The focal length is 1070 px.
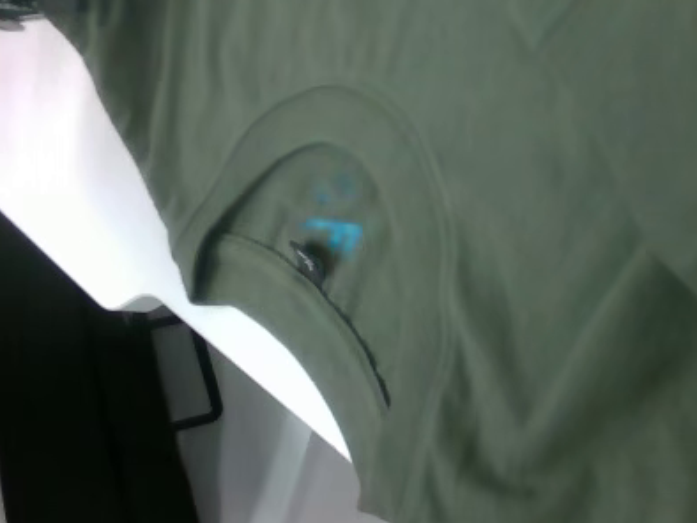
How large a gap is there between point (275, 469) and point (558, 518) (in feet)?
1.712

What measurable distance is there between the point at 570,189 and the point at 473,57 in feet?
0.198

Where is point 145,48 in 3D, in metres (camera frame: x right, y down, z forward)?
(-0.092, -0.098, 0.505)

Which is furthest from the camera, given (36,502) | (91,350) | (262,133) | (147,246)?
(91,350)

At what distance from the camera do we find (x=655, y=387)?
0.247m

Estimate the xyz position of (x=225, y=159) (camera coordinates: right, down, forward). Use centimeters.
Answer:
(-4.9, -4.1, 43.7)

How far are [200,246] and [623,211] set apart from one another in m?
0.220

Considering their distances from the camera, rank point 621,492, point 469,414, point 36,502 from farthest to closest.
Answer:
point 36,502 > point 469,414 > point 621,492

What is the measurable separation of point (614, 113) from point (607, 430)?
79mm

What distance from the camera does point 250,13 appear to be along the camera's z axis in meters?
0.434

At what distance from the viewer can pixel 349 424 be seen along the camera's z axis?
35.5cm

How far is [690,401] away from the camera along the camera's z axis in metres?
0.240

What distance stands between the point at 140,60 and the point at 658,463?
1.112 ft

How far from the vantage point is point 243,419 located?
812 millimetres

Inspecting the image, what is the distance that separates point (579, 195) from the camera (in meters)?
0.274

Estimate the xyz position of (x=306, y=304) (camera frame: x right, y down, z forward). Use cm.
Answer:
(-1.5, 1.5, 38.2)

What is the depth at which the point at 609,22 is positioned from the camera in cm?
27.0

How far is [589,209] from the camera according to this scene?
27.1cm

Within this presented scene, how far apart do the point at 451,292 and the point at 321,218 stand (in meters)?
0.081

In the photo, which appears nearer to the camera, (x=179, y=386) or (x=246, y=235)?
(x=246, y=235)

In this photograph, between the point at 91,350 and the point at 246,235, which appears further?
the point at 91,350

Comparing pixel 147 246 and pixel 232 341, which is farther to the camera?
pixel 147 246

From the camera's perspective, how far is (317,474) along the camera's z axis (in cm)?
74.9
